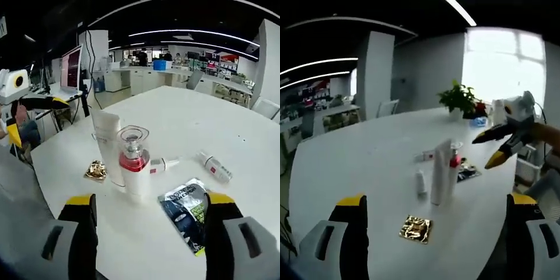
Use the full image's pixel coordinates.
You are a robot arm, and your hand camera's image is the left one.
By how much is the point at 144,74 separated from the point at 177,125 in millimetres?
2519

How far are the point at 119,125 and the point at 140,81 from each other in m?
2.906

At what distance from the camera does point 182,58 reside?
4162 millimetres

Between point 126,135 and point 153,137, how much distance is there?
271 millimetres

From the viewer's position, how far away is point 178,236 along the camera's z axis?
167mm

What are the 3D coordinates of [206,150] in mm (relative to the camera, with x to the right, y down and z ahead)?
(209, 33, 349)

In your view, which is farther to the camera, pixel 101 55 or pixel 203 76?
pixel 101 55

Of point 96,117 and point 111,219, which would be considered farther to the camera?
point 111,219

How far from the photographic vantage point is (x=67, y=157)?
35.3cm

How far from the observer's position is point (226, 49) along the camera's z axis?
3.522m

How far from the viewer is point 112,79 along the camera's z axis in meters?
3.268

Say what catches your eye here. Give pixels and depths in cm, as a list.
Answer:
- small bottle (214, 167): 26.5 cm
- upright tube (107, 146): 18.2 cm

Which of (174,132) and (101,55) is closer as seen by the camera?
(174,132)

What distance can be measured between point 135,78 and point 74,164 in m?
2.926

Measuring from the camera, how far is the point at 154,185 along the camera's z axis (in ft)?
0.883

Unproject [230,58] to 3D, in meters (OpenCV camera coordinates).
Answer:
(4.154, -3.913, 3.655)

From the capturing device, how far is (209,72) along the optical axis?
11.986 ft

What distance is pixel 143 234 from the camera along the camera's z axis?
17.9 cm
